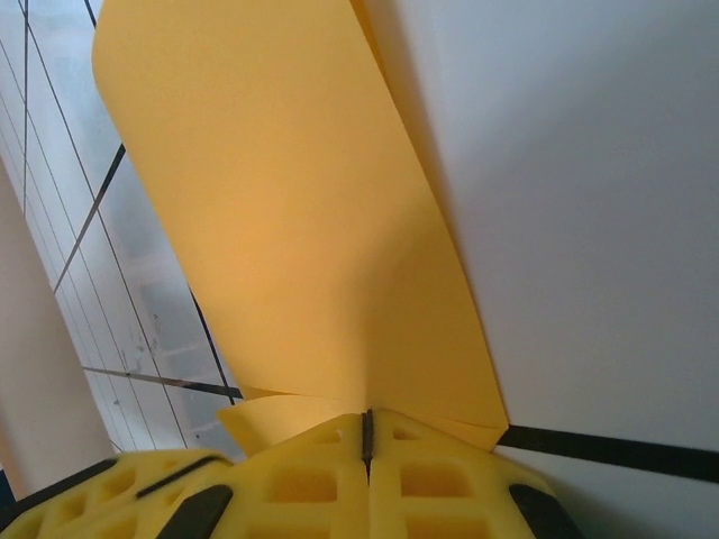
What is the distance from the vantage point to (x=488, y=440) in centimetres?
7.3

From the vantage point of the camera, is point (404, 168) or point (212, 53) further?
point (212, 53)

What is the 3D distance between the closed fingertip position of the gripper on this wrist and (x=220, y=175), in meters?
0.07

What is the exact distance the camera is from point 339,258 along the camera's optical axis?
0.09 metres

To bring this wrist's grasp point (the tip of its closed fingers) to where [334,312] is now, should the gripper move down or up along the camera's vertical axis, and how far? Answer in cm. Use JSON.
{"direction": "up", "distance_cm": 2.6}

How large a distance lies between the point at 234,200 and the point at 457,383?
70 mm

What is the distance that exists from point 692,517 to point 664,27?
5.3 cm

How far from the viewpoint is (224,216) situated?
0.12 m

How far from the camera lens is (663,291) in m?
0.05

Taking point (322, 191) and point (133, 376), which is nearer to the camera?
point (322, 191)

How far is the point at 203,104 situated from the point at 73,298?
1.320 ft

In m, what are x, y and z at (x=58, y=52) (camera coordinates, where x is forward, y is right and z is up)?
(0.197, -0.135, 0.100)

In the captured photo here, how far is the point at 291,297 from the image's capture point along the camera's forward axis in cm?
10.4

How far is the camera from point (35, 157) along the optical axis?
1.131 ft

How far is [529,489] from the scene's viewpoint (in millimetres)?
61

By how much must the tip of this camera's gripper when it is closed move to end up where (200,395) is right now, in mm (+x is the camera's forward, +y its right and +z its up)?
(98, -70, -18)

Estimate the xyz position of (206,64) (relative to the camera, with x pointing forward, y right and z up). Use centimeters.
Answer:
(9.8, -3.4, 4.7)

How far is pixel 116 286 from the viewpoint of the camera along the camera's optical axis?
25.6 centimetres

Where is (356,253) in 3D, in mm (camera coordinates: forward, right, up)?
(82, 0, 4)

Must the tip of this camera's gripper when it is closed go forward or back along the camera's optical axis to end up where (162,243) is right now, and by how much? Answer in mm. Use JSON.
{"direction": "forward", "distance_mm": 75}

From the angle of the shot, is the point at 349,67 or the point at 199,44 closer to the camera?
the point at 349,67

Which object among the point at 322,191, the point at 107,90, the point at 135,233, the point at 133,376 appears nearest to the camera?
the point at 322,191

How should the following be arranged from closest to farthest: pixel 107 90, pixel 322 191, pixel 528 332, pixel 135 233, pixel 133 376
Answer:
1. pixel 528 332
2. pixel 322 191
3. pixel 107 90
4. pixel 135 233
5. pixel 133 376

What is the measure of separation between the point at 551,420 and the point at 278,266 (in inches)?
2.62

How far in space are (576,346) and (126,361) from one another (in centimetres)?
31.6

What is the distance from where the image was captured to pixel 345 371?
9.7cm
